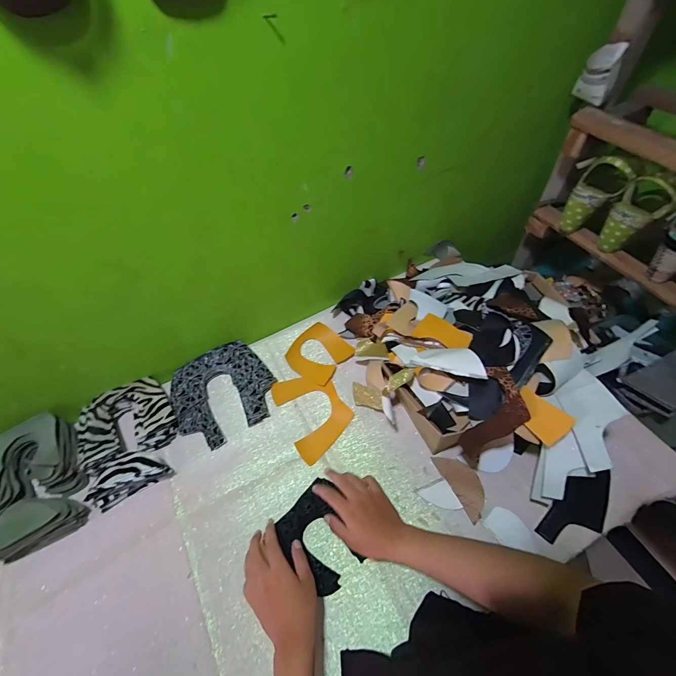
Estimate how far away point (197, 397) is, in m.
0.651
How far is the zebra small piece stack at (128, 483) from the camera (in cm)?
57.9
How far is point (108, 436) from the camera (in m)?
0.616
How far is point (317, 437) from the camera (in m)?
0.636
